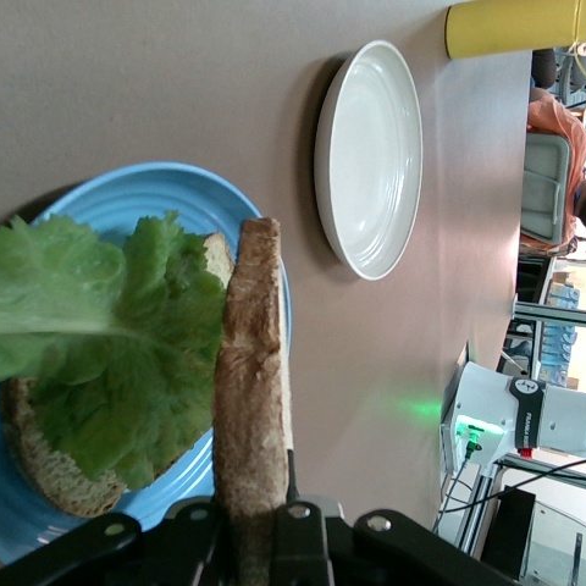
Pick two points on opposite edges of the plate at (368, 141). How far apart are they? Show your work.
Actual size ≈ 20.0 cm
Edges: (368, 43), (368, 278)
Apparent size = 278 − 43 = 235 px
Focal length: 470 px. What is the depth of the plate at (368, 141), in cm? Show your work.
Distance = focal length × actual size / apparent size = 470 × 20.0 / 235 = 40.0 cm
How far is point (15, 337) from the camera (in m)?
0.159
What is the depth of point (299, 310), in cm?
38.5
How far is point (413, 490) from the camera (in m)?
0.754
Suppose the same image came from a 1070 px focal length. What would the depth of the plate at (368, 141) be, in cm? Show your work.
Distance = focal length × actual size / apparent size = 1070 × 20.0 / 235 = 91.1 cm
